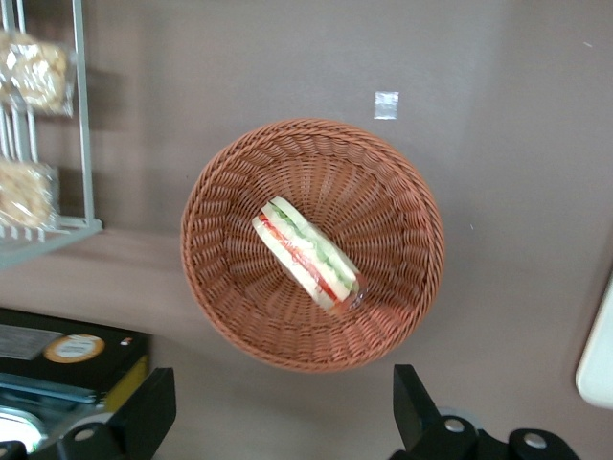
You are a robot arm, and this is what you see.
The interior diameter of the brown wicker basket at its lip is 273 mm.
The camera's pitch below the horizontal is 76°.
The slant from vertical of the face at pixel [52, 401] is 89°.
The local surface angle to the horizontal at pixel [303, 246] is 44°.
